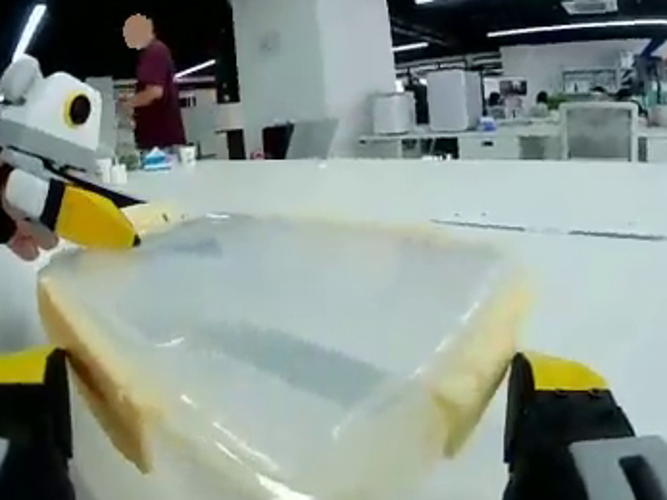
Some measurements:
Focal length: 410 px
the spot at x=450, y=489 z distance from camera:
0.13 m.
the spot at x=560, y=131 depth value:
1.94 m.
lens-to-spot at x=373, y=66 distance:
3.28 m.
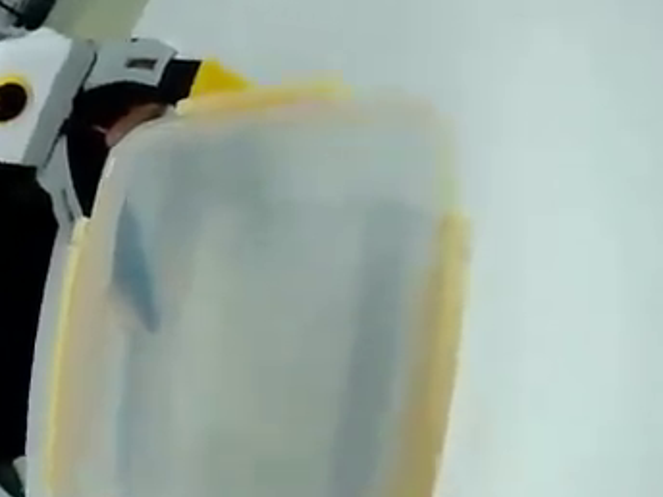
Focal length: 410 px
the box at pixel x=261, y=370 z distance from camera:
0.19 m.
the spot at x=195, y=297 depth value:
0.21 m.
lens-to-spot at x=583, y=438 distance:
0.14 m.
